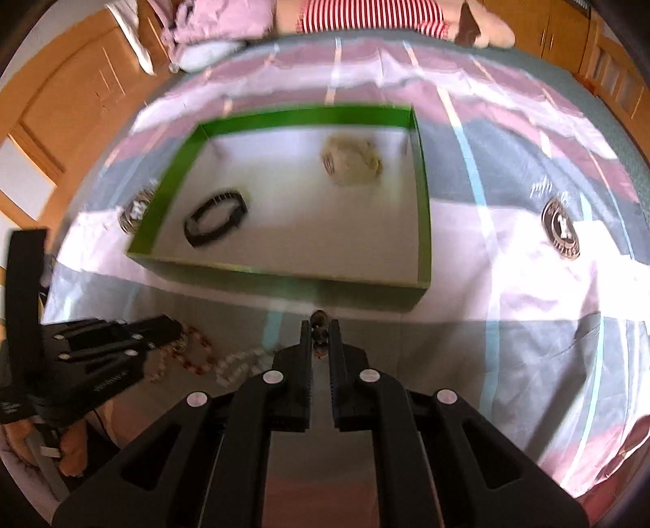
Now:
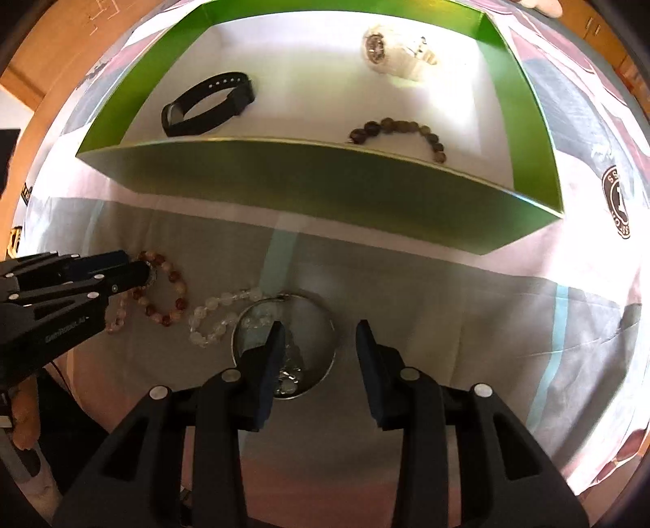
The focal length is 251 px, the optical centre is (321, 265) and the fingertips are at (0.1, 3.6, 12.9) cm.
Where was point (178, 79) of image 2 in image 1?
[190, 191]
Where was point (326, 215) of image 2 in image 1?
[300, 299]
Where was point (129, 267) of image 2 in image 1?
[161, 329]
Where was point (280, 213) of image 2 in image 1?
[271, 299]
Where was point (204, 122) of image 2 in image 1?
[214, 233]
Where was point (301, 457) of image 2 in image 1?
[294, 460]
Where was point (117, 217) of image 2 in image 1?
[153, 298]
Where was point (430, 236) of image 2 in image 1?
[367, 305]
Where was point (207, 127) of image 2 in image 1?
[216, 235]
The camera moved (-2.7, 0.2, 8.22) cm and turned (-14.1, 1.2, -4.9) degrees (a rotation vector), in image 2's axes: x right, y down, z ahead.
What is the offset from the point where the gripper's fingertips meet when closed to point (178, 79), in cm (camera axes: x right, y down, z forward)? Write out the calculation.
In image 1: (190, 191)
Lens distortion: too large to triangulate
Depth: about 16.2 cm
Right of the camera: about -13.8 cm
Down from the camera: about -18.0 cm
Offset = (right, down, depth) - fingertips = (-13.8, -18.0, 16.2) - (0.1, 3.6, 12.9) = (-13.9, -21.6, 3.3) cm
Would the fingertips close on that exact spot? no
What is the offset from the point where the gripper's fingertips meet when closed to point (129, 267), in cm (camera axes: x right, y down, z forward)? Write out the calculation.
In image 1: (161, 329)
Lens distortion: too large to triangulate
Depth: about 13.2 cm
Right of the camera: about -12.9 cm
Down from the camera: about 0.1 cm
Offset = (right, down, depth) - fingertips = (-12.9, 0.1, 13.2) - (0.1, 3.6, 12.9) = (-13.0, -3.5, 0.3) cm
Would the fingertips close on that exact spot? no
